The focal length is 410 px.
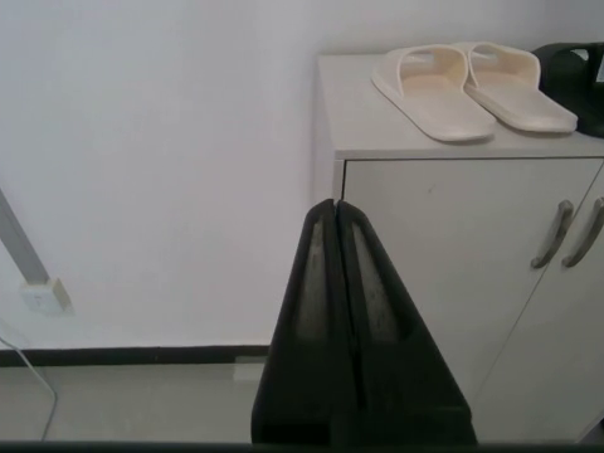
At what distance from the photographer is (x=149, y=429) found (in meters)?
0.99

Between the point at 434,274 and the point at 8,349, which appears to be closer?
the point at 434,274

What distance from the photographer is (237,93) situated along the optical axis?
67.5cm

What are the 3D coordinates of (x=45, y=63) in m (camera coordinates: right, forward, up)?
(-0.398, 0.631, 0.252)

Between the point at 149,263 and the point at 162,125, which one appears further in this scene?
the point at 149,263

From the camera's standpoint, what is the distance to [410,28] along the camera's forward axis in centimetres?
64.3

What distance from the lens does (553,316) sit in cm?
58.7

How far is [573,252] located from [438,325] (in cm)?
19.5

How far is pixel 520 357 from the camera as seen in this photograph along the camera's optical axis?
649 mm

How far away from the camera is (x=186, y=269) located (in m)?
0.91

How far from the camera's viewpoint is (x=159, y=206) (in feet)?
2.62

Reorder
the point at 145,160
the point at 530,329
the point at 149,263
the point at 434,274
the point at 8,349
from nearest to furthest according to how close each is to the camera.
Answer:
1. the point at 434,274
2. the point at 530,329
3. the point at 145,160
4. the point at 149,263
5. the point at 8,349

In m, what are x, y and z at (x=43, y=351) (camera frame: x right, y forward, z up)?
(-0.673, 1.047, -0.325)

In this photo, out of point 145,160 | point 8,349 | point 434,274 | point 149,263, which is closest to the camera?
point 434,274

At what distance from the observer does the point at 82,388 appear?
1.05 m

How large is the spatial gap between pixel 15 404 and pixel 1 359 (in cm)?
13.1

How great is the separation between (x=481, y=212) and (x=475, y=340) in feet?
0.82

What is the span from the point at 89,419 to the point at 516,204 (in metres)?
1.06

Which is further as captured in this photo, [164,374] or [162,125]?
[164,374]

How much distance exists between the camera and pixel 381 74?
515mm

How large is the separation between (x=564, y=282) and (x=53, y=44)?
80.7cm

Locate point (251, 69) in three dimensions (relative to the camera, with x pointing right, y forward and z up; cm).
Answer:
(-8.3, 65.7, 25.0)

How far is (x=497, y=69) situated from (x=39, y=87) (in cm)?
67.5
